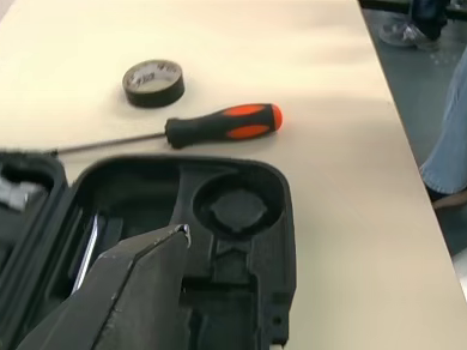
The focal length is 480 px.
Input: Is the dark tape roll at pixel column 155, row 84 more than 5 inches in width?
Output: No
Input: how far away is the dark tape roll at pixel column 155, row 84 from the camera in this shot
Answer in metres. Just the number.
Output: 0.404
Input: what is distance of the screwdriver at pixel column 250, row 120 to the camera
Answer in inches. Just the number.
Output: 14.6
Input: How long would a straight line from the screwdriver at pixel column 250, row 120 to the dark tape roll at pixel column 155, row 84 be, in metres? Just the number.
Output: 0.099
